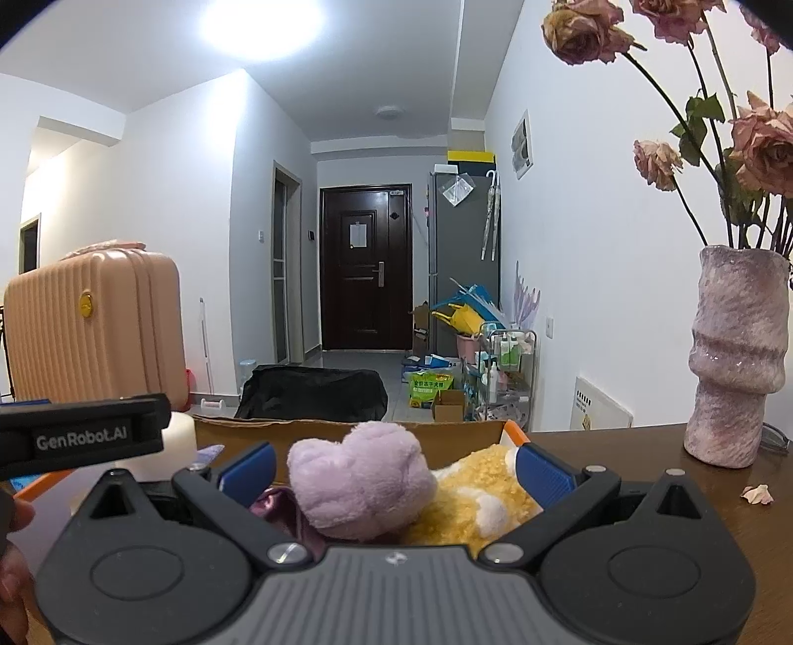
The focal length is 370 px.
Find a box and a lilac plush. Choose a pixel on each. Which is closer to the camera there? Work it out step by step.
Box: pixel (450, 404), depth ≈ 208.7 cm
Lilac plush: pixel (365, 486), depth ≈ 13.1 cm
Comparison: 13.1 < 208.7
Closer to the camera: lilac plush
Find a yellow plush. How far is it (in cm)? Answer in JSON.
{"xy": [480, 500], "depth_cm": 14.7}
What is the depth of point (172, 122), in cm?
217.4
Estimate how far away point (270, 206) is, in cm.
303.2
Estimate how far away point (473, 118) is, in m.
3.00
